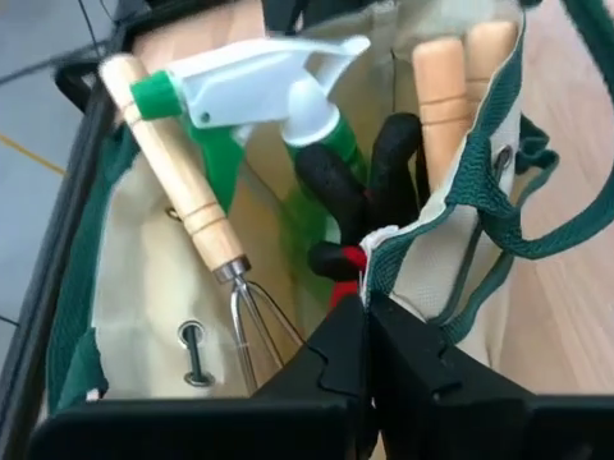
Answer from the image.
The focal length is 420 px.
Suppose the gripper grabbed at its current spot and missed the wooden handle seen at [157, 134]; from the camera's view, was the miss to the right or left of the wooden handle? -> right
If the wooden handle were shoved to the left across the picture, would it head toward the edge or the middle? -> the edge
